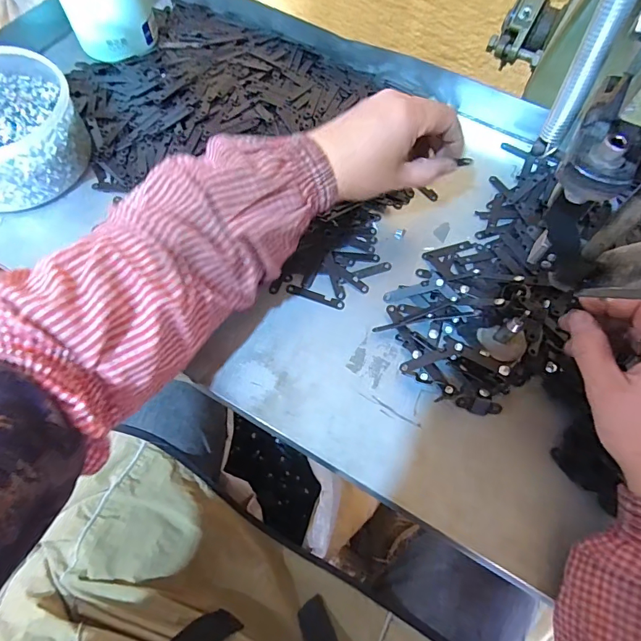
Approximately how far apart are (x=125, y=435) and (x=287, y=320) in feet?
0.840

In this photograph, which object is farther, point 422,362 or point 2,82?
point 2,82

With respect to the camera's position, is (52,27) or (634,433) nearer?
(634,433)

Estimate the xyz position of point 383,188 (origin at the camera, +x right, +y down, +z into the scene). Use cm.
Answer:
(4.9, -10.2, 32.5)

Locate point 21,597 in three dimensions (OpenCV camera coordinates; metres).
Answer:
(-0.296, 0.274, 0.417)

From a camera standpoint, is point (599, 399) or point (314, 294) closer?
point (599, 399)

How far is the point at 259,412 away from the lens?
32.6 centimetres

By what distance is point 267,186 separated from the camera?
0.905 ft

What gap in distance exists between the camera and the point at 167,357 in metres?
0.273

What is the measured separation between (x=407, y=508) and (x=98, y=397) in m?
0.218

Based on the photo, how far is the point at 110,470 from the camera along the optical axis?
0.461 meters

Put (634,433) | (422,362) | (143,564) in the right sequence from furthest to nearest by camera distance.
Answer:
1. (143,564)
2. (422,362)
3. (634,433)

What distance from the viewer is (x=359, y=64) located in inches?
19.26

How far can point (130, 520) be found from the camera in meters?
0.447

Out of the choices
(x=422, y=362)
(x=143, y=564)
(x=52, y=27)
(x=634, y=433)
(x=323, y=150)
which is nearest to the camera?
(x=634, y=433)

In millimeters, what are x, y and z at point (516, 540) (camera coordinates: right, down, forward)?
(137, 153, 294)

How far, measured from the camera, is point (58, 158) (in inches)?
15.31

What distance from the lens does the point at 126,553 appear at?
43.1cm

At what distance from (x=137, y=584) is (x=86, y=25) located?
0.594m

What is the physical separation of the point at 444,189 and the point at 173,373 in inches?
12.35

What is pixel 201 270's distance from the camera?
10.77 inches

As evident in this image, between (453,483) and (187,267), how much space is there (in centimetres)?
24.0

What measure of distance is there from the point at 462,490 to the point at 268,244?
8.83 inches
